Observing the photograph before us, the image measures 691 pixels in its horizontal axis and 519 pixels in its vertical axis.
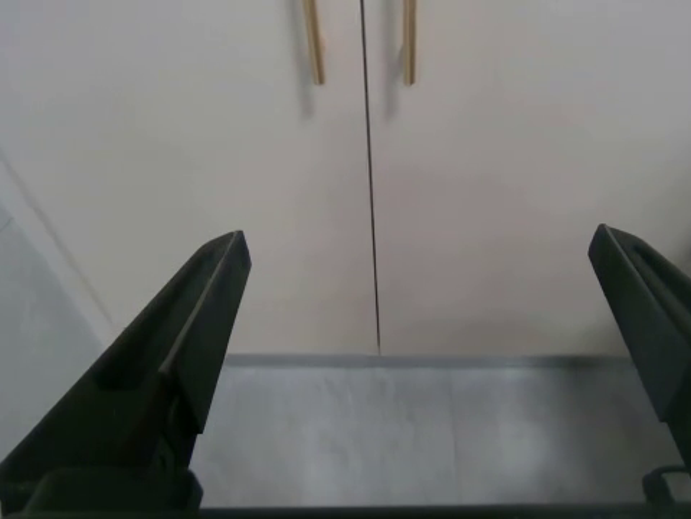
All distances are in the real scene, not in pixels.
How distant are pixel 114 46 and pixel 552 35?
38.8 centimetres

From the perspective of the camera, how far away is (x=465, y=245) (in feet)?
1.904

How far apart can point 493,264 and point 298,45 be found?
0.354m

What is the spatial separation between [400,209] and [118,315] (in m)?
0.457

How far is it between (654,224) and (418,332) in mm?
355

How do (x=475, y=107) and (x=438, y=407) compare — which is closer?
(x=475, y=107)

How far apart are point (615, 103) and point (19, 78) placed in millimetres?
567

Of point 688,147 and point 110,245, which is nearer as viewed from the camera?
point 688,147

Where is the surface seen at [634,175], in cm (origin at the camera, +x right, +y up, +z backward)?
(31.9, 9.4, -49.0)

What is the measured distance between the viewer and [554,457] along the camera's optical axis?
74.8 cm

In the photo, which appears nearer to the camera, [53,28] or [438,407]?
[53,28]

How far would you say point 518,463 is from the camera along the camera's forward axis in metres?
0.747

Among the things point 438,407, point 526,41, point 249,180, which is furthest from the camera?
point 438,407

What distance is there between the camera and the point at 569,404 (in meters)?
0.808

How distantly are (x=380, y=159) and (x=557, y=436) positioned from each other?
59.2 cm

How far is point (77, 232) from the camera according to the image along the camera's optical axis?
60.2 centimetres

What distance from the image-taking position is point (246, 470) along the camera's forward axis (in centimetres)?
78.3

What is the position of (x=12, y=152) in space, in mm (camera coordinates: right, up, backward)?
(-351, 113, -523)

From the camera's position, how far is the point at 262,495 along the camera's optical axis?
75.3 centimetres

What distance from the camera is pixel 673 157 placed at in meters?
0.471

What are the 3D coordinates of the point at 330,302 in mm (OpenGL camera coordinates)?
(-21, -60, -675)

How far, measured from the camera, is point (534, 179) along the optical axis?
0.503m

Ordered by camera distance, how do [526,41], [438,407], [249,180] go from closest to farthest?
1. [526,41]
2. [249,180]
3. [438,407]
